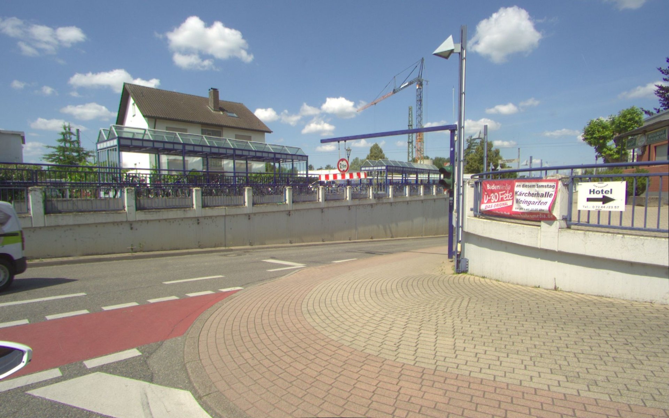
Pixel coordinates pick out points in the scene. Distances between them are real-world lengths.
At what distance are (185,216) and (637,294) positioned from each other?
13787 mm

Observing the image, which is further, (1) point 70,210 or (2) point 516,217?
(1) point 70,210

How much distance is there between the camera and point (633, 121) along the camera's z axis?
2170cm

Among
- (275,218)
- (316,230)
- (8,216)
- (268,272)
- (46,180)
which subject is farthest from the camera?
(316,230)

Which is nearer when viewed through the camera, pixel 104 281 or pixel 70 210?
pixel 104 281

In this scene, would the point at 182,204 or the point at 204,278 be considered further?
the point at 182,204

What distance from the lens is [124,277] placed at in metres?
8.53

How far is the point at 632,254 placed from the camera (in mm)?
4606

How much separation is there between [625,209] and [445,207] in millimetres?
29751

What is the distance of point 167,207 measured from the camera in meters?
13.6

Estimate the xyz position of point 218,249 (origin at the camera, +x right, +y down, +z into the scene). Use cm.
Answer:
(-496, 140, 1466)

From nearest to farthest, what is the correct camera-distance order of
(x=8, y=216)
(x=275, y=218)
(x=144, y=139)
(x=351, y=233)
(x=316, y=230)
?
(x=8, y=216)
(x=144, y=139)
(x=275, y=218)
(x=316, y=230)
(x=351, y=233)

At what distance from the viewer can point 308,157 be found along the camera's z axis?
74.5 ft

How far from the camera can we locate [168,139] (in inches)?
629

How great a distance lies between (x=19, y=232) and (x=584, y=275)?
10601mm

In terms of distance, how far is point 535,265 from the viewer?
5935mm

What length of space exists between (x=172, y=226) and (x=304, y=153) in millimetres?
11102

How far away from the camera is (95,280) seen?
8.16 m

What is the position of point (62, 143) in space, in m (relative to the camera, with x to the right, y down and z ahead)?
(-35.71, -9.09, 44.82)

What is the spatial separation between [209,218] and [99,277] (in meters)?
6.48

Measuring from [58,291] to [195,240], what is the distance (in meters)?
7.49

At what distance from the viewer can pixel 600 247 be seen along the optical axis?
4.93m

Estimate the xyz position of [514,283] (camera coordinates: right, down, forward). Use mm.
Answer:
(3351, 1214, 6377)
